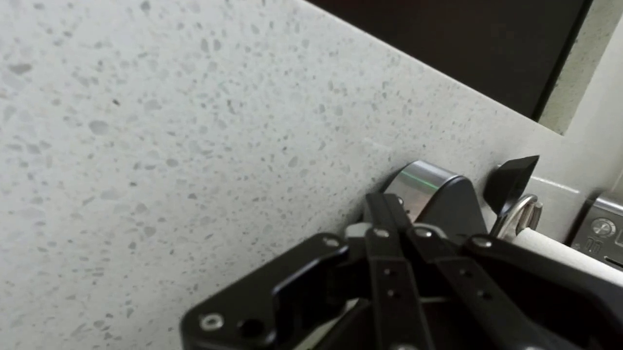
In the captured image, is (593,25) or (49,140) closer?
(49,140)

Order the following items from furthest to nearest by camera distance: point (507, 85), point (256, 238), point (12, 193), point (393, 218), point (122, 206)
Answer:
point (507, 85), point (256, 238), point (393, 218), point (122, 206), point (12, 193)

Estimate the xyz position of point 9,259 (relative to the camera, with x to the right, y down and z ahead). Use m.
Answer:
(-0.088, 0.024, 0.104)

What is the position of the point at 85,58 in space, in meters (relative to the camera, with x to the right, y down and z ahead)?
(-0.062, -0.032, 0.097)

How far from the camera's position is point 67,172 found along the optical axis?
0.105 meters

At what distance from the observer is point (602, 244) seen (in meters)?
0.676

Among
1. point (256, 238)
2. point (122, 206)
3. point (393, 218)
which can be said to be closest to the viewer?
point (122, 206)

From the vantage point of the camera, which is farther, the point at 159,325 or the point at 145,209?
the point at 159,325

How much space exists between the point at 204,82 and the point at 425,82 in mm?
133

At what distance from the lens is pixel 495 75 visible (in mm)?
472

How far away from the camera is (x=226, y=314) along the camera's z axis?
8.7cm

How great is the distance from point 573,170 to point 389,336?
0.599 m

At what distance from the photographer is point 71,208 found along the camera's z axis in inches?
4.30

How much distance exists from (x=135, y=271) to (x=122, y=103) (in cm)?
6.2

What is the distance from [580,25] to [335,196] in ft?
1.432

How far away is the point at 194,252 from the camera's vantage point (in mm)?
145

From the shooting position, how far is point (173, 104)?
117 mm

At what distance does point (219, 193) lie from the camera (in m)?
0.142

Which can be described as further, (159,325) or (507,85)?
(507,85)

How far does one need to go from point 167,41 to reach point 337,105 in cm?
8.0

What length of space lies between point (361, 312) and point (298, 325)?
0.026m

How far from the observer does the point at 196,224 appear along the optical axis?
0.461 ft

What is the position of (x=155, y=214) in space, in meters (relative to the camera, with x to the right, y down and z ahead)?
(-0.057, 0.014, 0.128)
